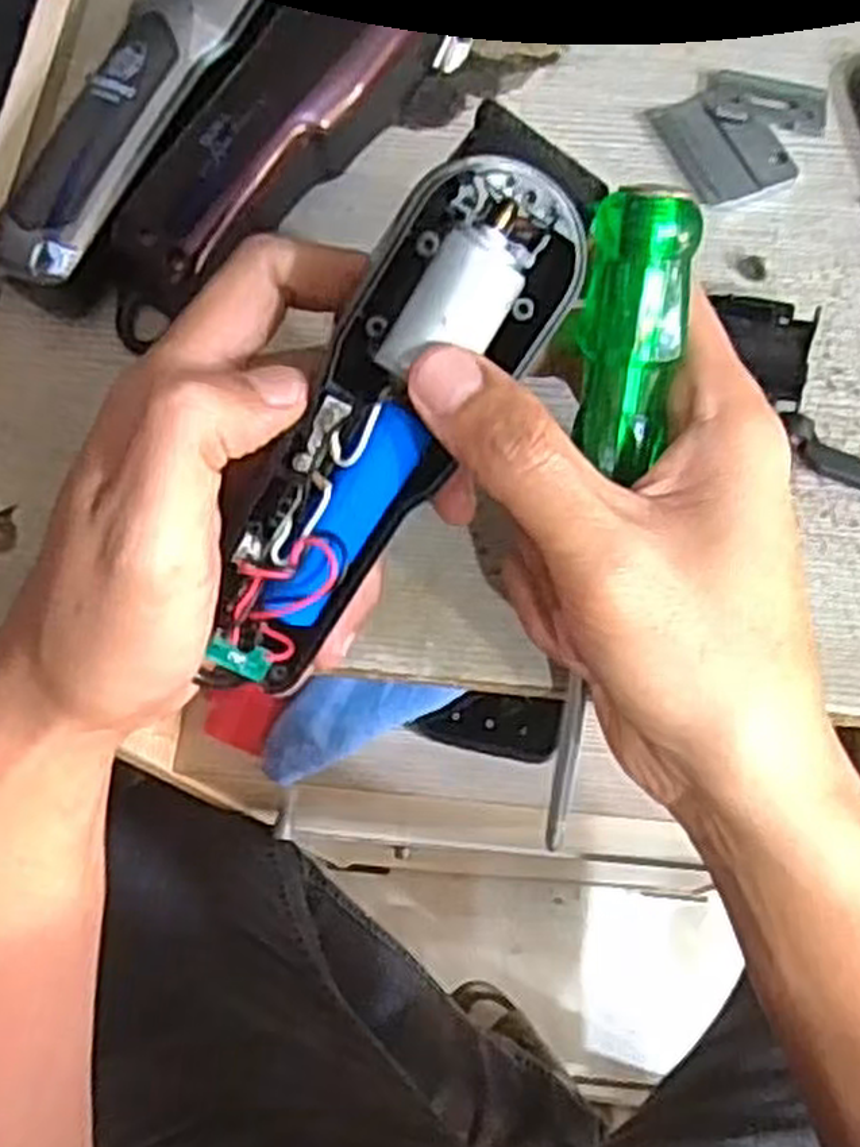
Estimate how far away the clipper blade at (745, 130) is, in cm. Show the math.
Edges: (644, 118), (827, 118)
Actual size ≈ 6.5 cm
Apparent size = 827 - 644 = 183 px
Focal length ≈ 1050 px
Depth = focal length · actual size / apparent size = 1050 · 6.5 / 183 = 37.3 cm
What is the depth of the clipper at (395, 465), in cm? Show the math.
Edges: (557, 150), (201, 683)
Actual size ≈ 16.3 cm
Apparent size = √((557 - 201)² + (683 - 150)²) = 641 px
Depth = focal length · actual size / apparent size = 1050 · 16.3 / 641 = 26.7 cm
